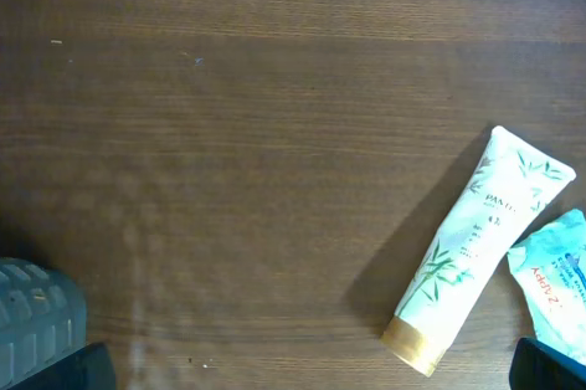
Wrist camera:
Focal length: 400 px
- Is the tube at pixel (519, 178) at a distance of less than 42cm from the tips of the gripper fingers? (yes/no)
- Yes.
